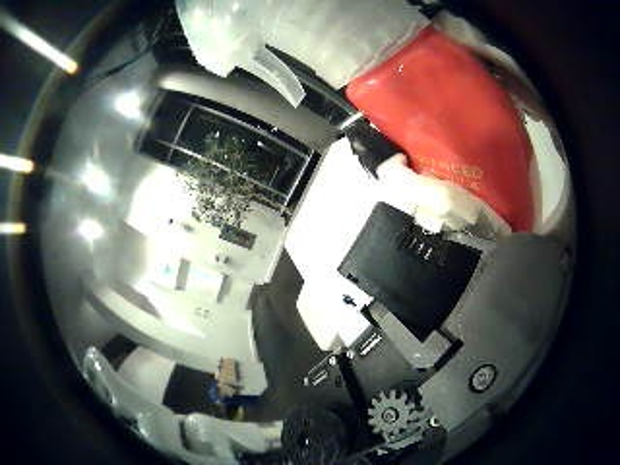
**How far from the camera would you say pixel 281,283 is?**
260.2 cm.

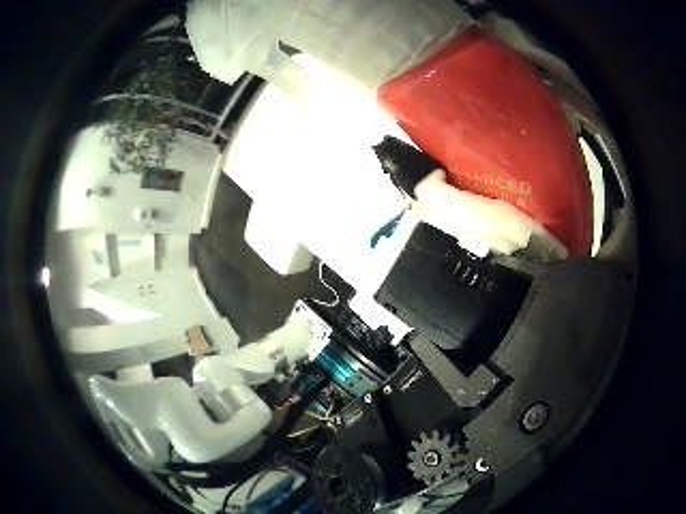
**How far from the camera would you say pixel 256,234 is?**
117.8 cm.

